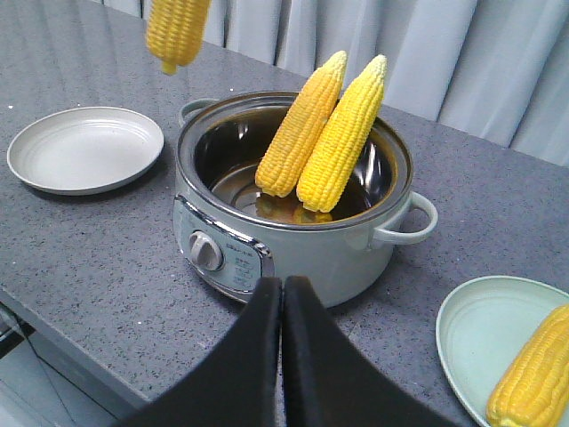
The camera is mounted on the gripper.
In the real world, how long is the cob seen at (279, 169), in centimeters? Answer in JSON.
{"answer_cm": 18.1}
